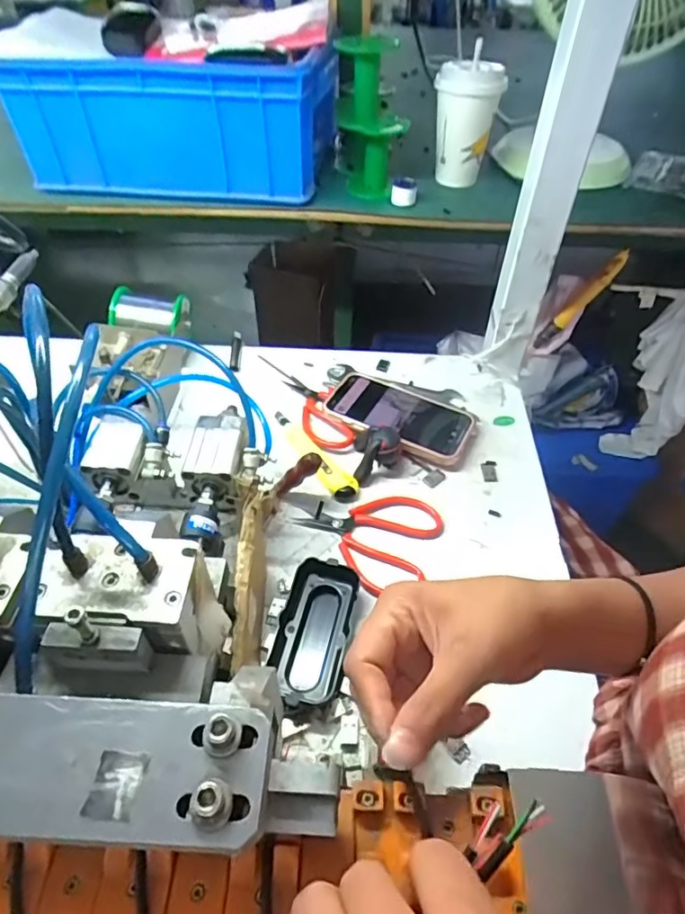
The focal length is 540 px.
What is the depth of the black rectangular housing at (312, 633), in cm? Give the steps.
Opposite edges: (330, 562), (292, 708)
Actual span parallel to the image plane ≈ 11.5 cm
Apparent span = √((330 - 292)² + (708 - 562)²) = 151 px
Depth = focal length × actual span / apparent span = 540 × 11.5 / 151 = 41.1 cm
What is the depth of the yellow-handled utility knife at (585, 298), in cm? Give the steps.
Opposite edges: (627, 248), (535, 350)
Actual span parallel to the image plane ≈ 21.0 cm
Apparent span = √((627 - 535)² + (350 - 248)²) = 137 px
Depth = focal length × actual span / apparent span = 540 × 21.0 / 137 = 82.8 cm
